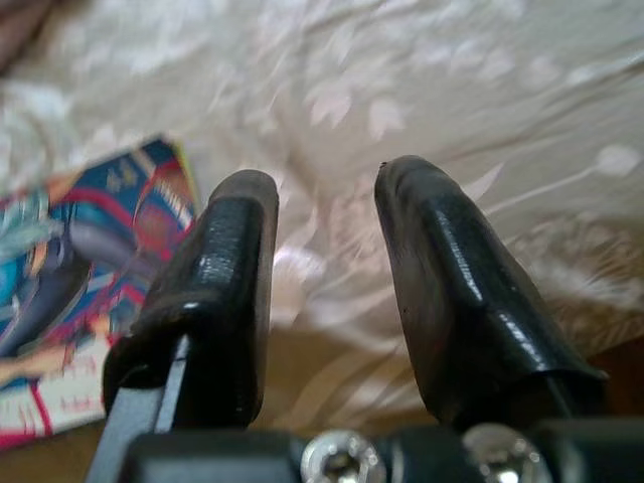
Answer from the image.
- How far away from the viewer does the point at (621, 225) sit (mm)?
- approximately 221 millimetres
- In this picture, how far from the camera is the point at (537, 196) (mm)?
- approximately 225 millimetres
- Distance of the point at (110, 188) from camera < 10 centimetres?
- no
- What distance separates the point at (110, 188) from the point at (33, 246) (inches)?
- approximately 2.1 inches
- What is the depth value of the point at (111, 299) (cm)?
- approximately 21.0 centimetres
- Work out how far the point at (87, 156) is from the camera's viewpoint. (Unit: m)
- approximately 0.258 metres
